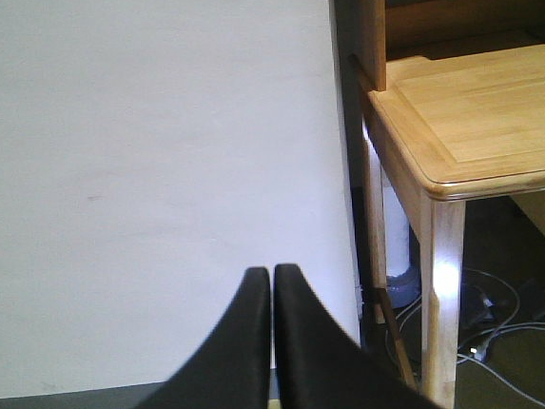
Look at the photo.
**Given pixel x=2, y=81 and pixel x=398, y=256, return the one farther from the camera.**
pixel x=398, y=256

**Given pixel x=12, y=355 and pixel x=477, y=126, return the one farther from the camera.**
pixel x=12, y=355

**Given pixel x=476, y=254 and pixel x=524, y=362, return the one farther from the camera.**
pixel x=476, y=254

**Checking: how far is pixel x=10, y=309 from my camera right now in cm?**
97.0

